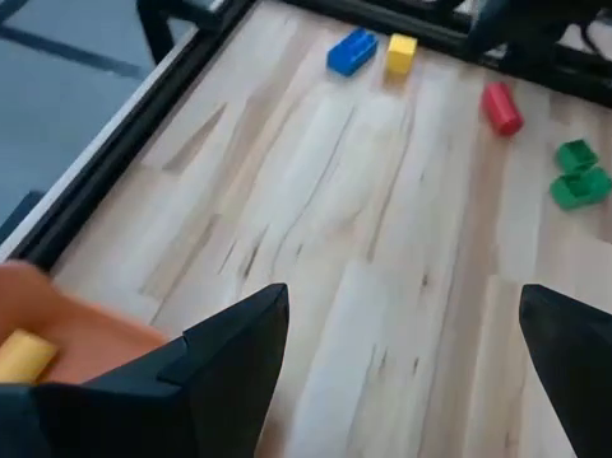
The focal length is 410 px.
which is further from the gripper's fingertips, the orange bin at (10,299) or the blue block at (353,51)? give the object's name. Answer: blue block
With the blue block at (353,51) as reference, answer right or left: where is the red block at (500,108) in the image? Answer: right
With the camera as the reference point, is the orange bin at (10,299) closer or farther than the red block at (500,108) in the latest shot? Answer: closer
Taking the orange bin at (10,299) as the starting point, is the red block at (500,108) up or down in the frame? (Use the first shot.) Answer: up
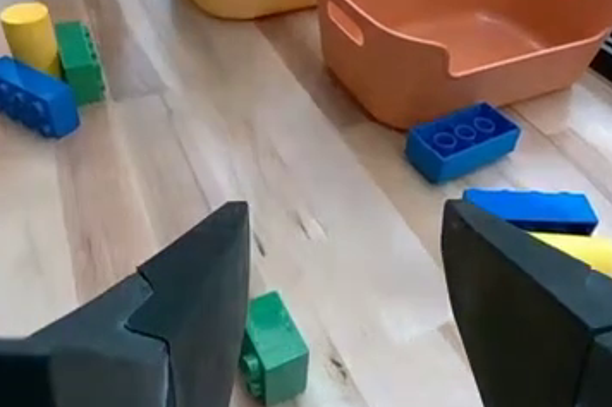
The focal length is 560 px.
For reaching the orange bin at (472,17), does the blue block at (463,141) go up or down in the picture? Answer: up
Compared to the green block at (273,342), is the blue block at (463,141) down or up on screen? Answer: up
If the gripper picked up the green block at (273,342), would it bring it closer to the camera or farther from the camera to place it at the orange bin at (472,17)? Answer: farther
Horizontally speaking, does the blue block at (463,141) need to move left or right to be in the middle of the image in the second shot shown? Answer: left
